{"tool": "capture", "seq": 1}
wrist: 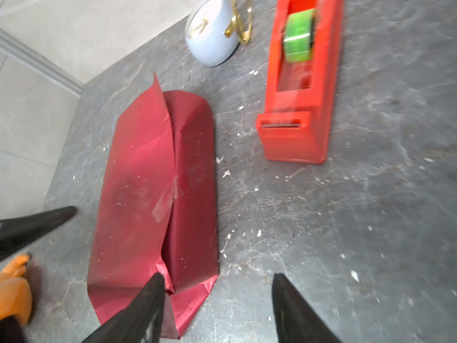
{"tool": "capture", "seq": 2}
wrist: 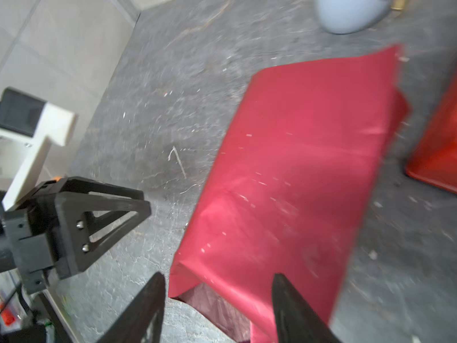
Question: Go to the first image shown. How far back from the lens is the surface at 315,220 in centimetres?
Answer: 18.6 centimeters

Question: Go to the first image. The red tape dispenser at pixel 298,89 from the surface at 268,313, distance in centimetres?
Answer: 19.5 centimeters

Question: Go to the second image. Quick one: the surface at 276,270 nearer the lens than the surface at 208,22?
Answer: Yes

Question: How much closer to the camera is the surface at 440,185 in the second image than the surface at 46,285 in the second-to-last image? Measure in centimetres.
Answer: 21.9 centimeters

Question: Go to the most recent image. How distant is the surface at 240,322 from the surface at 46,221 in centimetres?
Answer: 21.5 centimeters

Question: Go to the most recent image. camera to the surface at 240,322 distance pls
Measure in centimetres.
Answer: 21.6 centimeters

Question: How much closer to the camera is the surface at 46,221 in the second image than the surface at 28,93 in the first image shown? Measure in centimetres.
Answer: 42.2 centimeters

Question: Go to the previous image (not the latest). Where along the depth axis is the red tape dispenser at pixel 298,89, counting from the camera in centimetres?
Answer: 17.3 centimeters

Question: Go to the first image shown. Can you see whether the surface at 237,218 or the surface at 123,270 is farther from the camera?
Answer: The surface at 237,218

